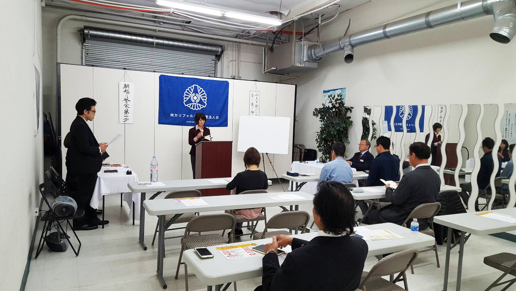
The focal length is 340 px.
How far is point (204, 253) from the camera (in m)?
1.968
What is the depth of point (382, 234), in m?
2.432
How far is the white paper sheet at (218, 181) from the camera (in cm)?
431.4
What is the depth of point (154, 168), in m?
4.391
